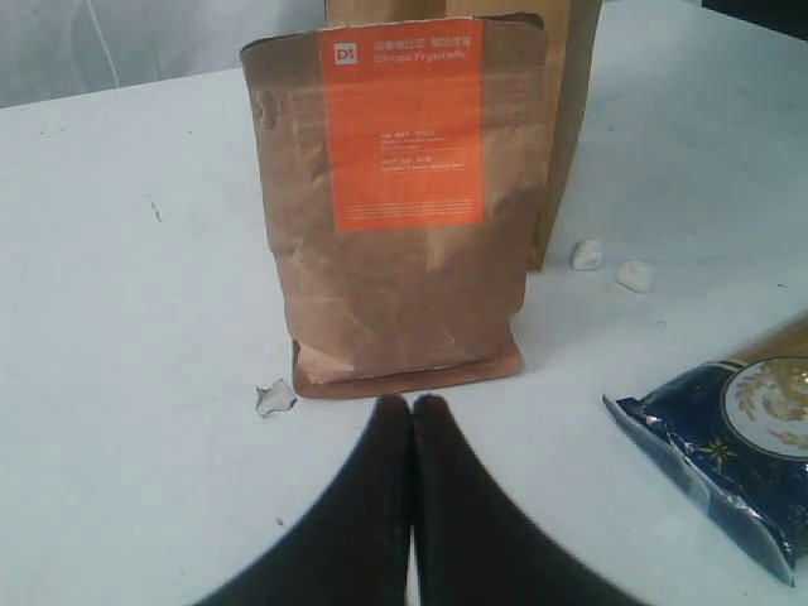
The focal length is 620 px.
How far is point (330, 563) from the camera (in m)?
0.066
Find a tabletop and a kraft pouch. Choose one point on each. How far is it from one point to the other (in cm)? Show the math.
Tabletop: pixel (126, 316), depth ~ 36.5 cm
Kraft pouch: pixel (405, 202), depth ~ 25.7 cm
Gap across the image ~ 17.1 cm
Depth gap = 36.5 - 25.7 = 10.8 cm
Total distance = sqrt(gap across the image**2 + depth gap**2) = sqrt(17.1**2 + 10.8**2) = 20.2 cm
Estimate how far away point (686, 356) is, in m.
0.336
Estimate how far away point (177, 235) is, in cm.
42.4
